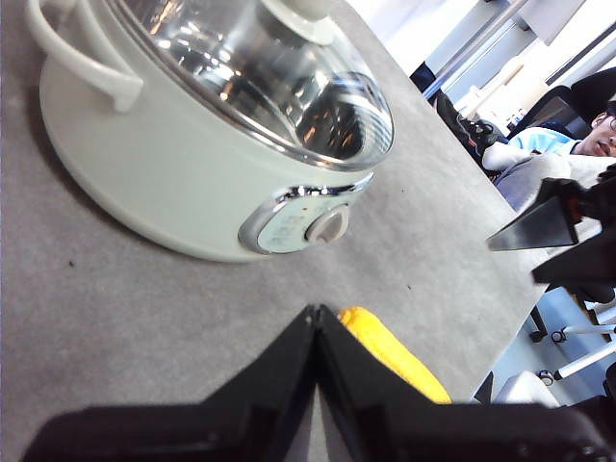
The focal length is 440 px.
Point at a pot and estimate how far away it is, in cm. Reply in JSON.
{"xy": [225, 125], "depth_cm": 23.8}
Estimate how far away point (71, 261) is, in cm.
27.7
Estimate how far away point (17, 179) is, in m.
0.29
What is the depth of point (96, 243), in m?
0.29
